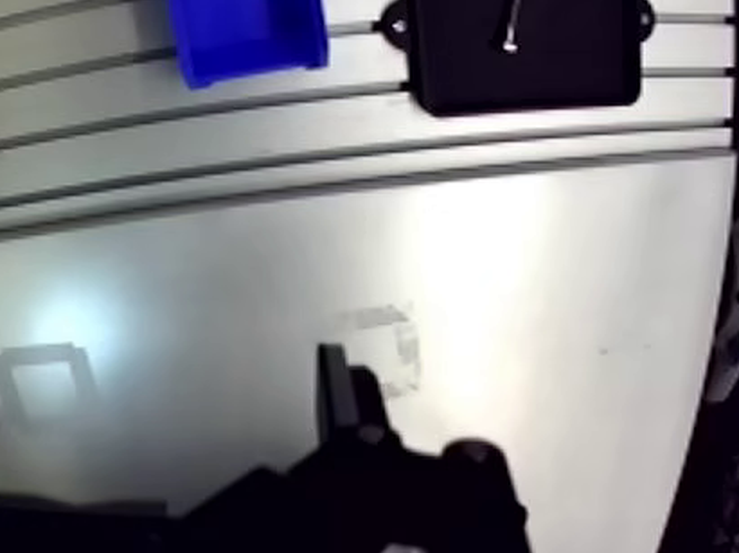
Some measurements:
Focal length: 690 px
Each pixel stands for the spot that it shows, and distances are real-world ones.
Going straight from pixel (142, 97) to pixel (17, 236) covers sixteen centimetres.
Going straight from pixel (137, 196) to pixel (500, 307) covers thirty-three centimetres.
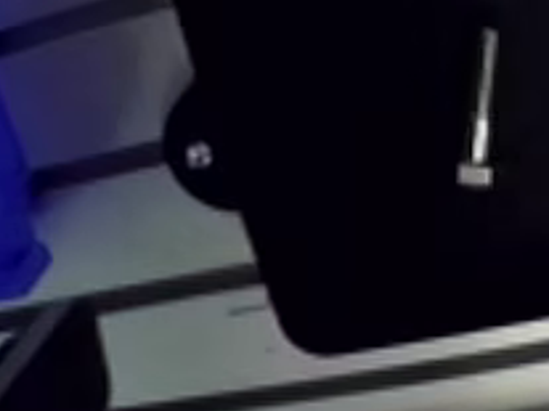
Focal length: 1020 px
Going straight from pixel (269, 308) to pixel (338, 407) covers five centimetres.
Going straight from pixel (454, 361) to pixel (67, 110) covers sixteen centimetres.
